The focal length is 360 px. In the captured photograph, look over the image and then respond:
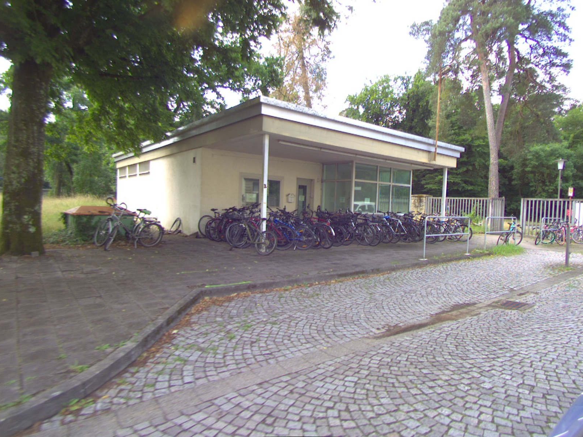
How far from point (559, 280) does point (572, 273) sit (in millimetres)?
1326

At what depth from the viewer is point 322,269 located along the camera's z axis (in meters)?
7.61

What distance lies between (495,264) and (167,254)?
28.4 ft

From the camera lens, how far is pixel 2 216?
286 inches

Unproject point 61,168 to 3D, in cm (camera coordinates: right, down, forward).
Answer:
(-3252, -682, 5211)

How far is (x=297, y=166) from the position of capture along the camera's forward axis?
14804mm

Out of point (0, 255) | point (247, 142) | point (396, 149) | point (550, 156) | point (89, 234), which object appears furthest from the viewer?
point (550, 156)

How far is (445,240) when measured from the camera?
14332 millimetres

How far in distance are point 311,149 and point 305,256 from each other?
4256mm

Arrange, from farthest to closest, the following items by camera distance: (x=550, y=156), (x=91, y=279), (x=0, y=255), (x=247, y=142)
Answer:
(x=550, y=156), (x=247, y=142), (x=0, y=255), (x=91, y=279)

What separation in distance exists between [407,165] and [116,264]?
40.4ft

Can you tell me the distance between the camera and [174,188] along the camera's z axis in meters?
14.5

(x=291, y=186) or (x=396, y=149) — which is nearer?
(x=396, y=149)

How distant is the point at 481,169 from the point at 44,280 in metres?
59.5

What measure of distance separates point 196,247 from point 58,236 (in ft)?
11.5

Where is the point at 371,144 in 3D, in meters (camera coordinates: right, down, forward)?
(2.60, -2.32, 11.56)

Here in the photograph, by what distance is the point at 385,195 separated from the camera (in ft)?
50.1

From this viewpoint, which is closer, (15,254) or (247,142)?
(15,254)

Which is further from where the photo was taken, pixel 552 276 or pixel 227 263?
pixel 552 276

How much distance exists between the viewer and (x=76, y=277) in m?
5.97

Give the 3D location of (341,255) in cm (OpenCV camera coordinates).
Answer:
(134, 92, 952)

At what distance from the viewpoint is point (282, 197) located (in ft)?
47.4

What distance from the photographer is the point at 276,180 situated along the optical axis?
1470 cm
